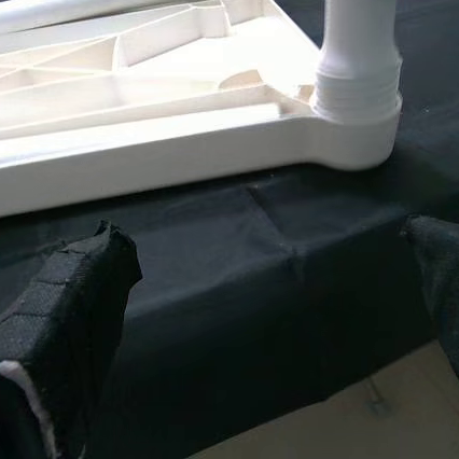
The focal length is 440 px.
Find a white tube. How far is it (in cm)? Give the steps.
Position in the image: (356, 87)
Endpoints: (324, 34), (393, 35)
Span in pixels = √((393 − 324)² + (35 − 34)²) = 69 px
True span ≈ 3.1 cm
Distance = focal length × true span / span in pixels = 440 × 3.1 / 69 = 19.8 cm
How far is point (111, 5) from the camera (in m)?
0.438
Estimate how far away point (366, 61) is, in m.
0.201
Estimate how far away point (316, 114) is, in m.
0.229
